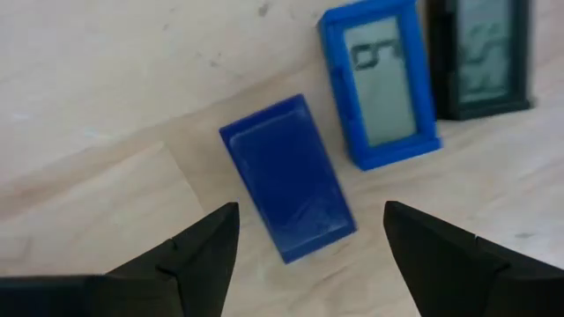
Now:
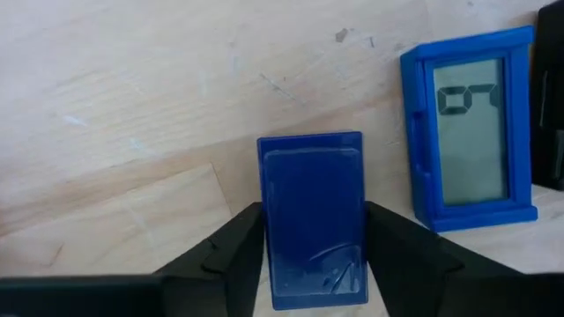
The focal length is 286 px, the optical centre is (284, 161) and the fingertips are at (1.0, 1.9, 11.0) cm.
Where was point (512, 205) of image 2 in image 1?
[422, 139]
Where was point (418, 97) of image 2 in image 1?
[334, 56]
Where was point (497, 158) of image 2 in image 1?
[405, 102]
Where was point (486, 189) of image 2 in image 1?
[400, 128]
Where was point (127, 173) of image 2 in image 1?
[84, 161]
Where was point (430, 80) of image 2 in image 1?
[342, 40]
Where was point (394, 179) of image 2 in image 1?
[330, 131]
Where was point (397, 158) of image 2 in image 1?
[328, 112]
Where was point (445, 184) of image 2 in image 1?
[369, 128]
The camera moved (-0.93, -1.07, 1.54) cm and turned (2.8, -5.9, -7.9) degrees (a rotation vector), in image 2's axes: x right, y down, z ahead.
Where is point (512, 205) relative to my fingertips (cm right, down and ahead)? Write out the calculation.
Match in image 1: (422, 139)
Lens distortion: small
With the camera's turn undone = (422, 139) rotated by (-2.8, 5.9, 7.9) degrees = (461, 174)
Parallax in x = 461 - 512 = -51 px
Pixels from centre = 461 - 284 = 177 px
Depth = (focal length * move right - pixels from centre * move ahead) / parallax = (286 * (-0.93) - 177 * 1.54) / (-51) = (-265.98 - 272.58) / (-51) = -538.56 / (-51) = 10.6 cm
Right of the camera ~ 8.6 cm
Down from the camera ~ 1.7 cm
Offset = (right, down, depth) - fingertips = (8.6, 1.7, 10.6) - (1.0, 1.9, 11.0) = (7.6, -0.2, -0.4) cm
Is that point where the fingertips would close? no
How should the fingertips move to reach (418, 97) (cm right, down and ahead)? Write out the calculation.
Match in image 1: (334, 56)
Lens distortion: small
With the camera's turn undone = (334, 56) rotated by (-2.8, 5.9, 7.9) degrees = (377, 79)
Parallax in x = 377 - 418 = -41 px
Pixels from centre = 377 - 284 = 93 px
Depth = (focal length * move right - pixels from centre * move ahead) / parallax = (286 * (-0.93) - 93 * 1.54) / (-41) = (-265.98 - 143.22) / (-41) = -409.2 / (-41) = 10.0 cm
Right of the camera = (x - centre x) * depth / focal length = (418 - 284) * 10.0 / 286 = 4.7 cm
Down from the camera = (y - centre y) * depth / focal length = (97 - 161) * 10.0 / 286 = -2.2 cm
Offset = (right, down, depth) - fingertips = (4.7, -2.2, 10.0) - (1.0, 1.9, 11.0) = (3.7, -4.1, -1.0) cm
Is that point where the fingertips would close? no
